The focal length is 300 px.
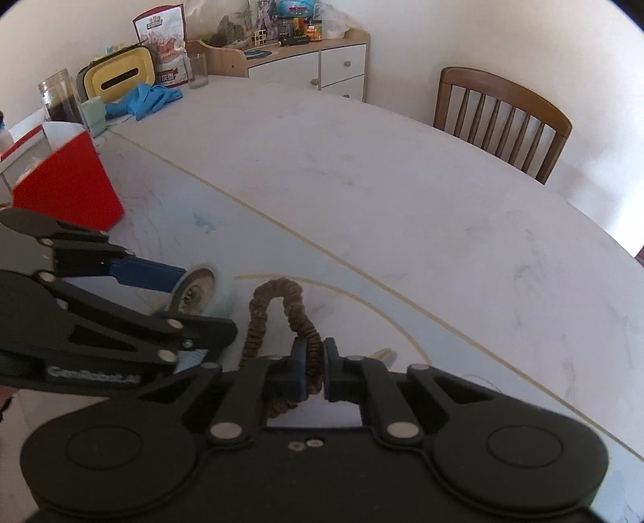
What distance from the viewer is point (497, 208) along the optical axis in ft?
0.91

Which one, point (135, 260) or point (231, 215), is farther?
point (231, 215)

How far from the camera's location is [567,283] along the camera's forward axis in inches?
8.54

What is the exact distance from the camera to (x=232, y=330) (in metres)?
0.15

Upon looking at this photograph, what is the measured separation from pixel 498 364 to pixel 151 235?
31.3 centimetres

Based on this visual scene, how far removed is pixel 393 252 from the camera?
23.9cm

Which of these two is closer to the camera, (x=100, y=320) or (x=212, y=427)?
(x=212, y=427)

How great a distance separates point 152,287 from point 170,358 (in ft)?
0.30

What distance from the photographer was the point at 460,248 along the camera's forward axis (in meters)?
0.24

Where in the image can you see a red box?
[65, 181]

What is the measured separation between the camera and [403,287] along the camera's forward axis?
21.8 cm

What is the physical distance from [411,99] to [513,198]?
2.864 ft

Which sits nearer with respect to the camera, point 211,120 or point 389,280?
point 389,280

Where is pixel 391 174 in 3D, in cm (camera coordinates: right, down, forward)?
(8.0, -10.9, 30.6)

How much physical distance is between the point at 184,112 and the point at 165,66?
26.4 cm

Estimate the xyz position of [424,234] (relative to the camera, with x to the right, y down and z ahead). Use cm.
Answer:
(9.5, -3.6, 25.2)

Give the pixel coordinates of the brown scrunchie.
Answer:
(282, 318)

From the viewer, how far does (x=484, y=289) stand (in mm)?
215

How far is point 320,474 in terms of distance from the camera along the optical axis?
0.04m
